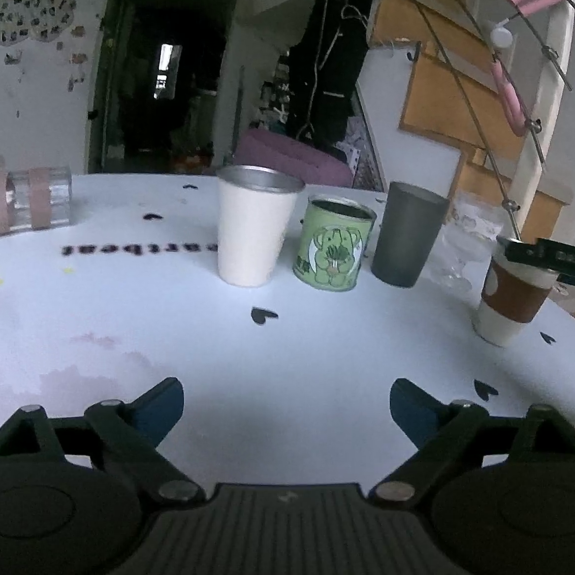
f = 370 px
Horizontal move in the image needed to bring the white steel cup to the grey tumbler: right.
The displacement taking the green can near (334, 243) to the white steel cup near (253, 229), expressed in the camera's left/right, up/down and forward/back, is 8 cm left, 1 cm up and 4 cm back.
